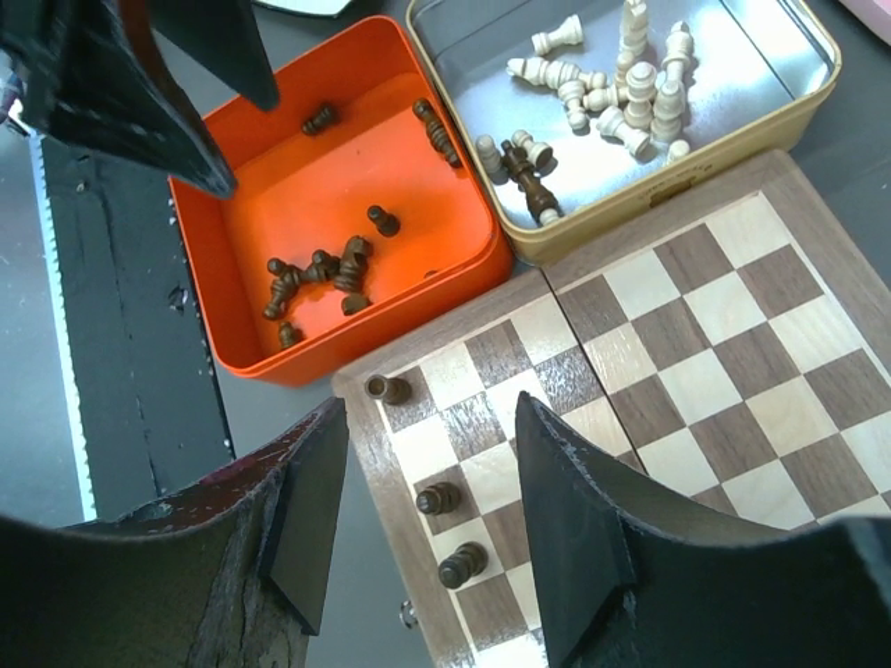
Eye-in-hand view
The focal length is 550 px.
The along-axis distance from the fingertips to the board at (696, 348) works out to 9.6 cm.
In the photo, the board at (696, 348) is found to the right of the gripper.
